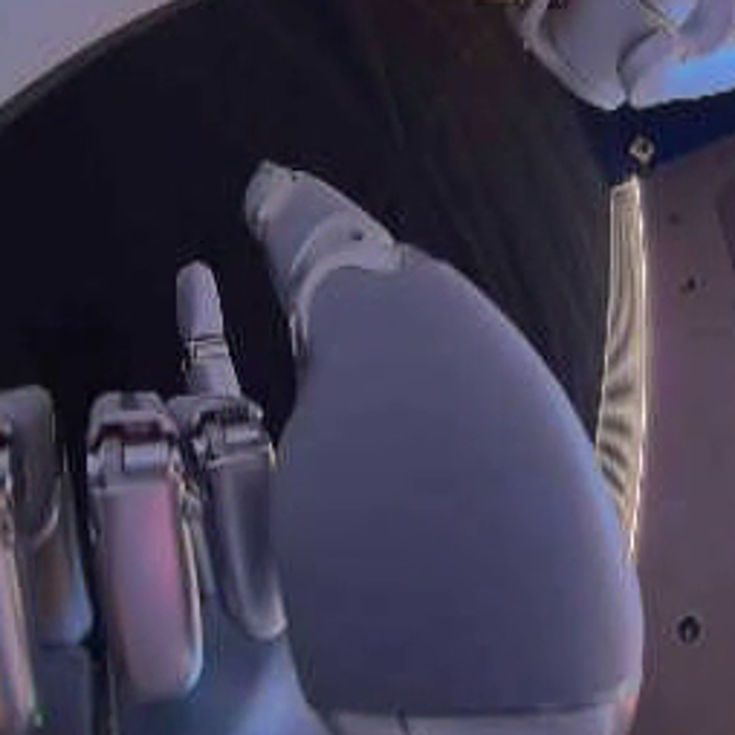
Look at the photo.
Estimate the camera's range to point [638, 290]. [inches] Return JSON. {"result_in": 70.2}
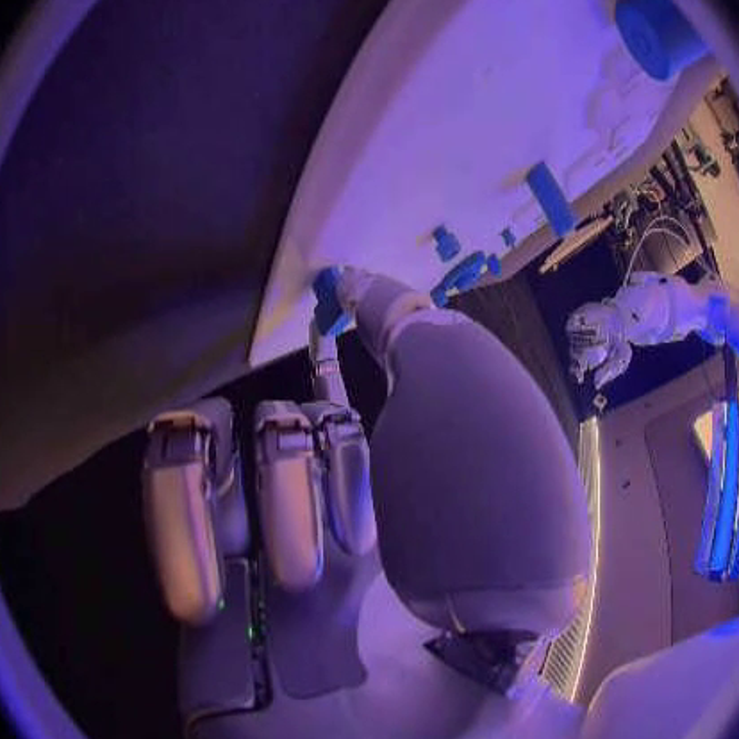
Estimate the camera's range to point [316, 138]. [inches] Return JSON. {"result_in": 2.7}
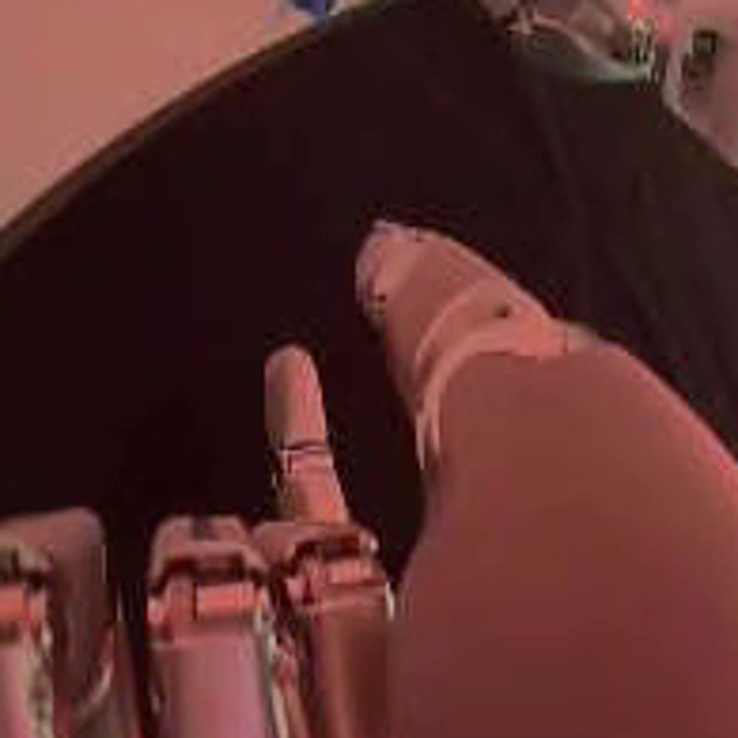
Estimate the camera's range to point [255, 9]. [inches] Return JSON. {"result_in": 9.8}
